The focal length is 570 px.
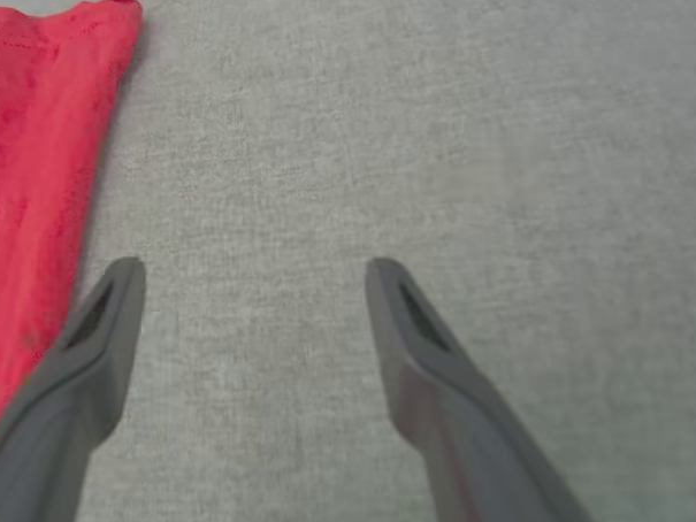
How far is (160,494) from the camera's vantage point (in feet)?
0.465

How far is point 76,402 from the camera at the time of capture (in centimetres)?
7.2

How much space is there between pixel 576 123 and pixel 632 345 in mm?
70

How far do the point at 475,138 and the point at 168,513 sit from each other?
0.140 meters

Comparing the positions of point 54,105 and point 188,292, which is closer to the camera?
point 188,292

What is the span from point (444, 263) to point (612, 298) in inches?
1.66

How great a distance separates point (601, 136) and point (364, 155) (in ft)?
0.228

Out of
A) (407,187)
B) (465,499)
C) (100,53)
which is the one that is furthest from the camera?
(100,53)

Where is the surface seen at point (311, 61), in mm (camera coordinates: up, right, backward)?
(74, -13, -206)

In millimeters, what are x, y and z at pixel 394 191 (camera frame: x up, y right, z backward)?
(22, 14, -176)

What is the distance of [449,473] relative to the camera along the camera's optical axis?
0.250ft

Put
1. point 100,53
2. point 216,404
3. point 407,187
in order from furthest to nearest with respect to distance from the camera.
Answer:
point 100,53 → point 407,187 → point 216,404

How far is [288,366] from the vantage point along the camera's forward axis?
0.154 m

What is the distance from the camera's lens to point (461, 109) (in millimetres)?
188

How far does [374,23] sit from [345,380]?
13.6 centimetres

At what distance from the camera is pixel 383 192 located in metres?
0.176

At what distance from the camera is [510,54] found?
19.7 cm

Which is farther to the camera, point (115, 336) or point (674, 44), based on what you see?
point (674, 44)

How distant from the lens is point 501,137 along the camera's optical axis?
0.181m

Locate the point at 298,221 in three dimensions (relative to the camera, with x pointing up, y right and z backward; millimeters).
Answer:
(13, -15, -174)

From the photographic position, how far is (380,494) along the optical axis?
140 mm

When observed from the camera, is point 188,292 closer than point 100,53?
Yes
